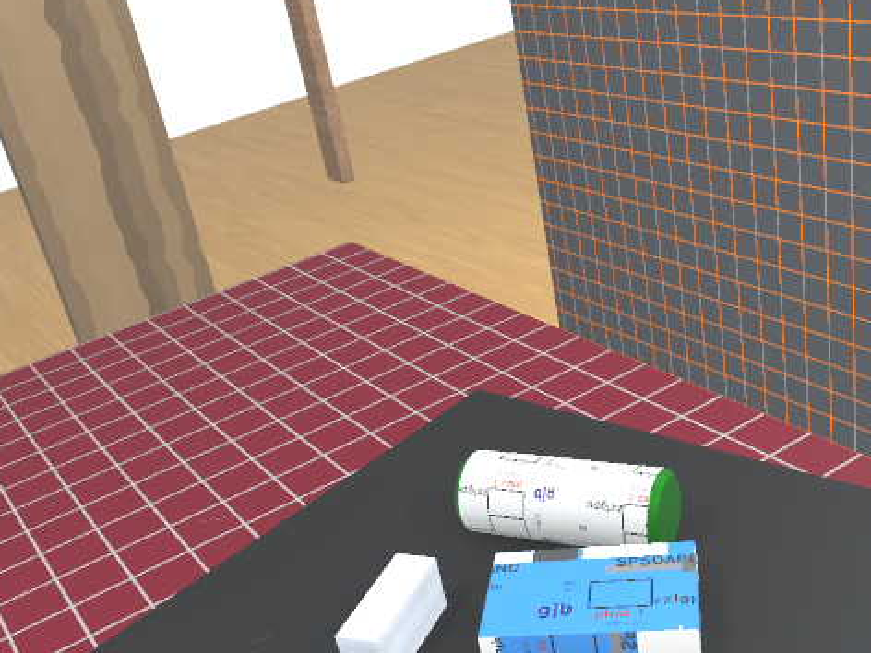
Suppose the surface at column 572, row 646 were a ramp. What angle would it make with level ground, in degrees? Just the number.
90
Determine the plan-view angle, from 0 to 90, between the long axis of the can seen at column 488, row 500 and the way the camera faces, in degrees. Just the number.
57
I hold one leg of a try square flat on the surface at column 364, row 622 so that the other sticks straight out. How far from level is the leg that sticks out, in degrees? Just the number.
90
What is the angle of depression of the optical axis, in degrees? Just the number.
23
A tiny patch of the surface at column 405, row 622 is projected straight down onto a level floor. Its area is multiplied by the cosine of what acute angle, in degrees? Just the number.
89
